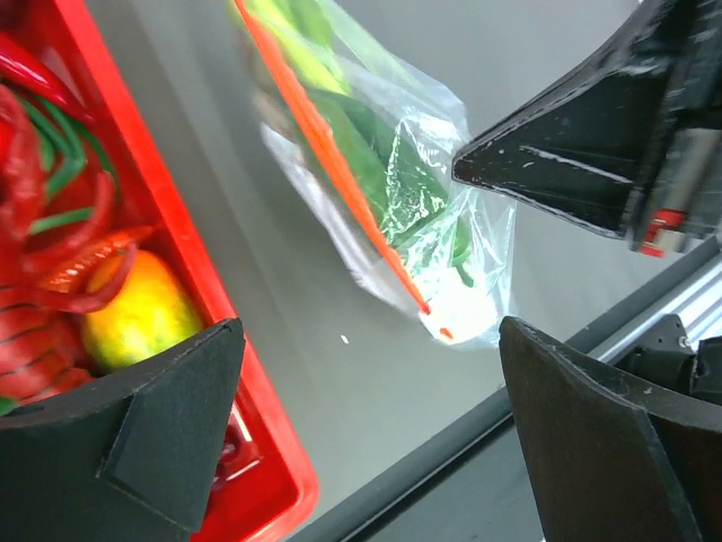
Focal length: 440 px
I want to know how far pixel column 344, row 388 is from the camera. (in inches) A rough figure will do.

About 15 in.

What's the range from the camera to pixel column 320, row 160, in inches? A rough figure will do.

It's 8 in away.

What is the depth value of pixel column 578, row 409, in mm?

Its depth is about 92 mm.

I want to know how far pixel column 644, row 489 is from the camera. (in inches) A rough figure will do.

Approximately 3 in.

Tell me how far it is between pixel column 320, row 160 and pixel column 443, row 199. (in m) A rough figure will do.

Looks like 0.06 m.

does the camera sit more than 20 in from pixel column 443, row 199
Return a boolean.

False

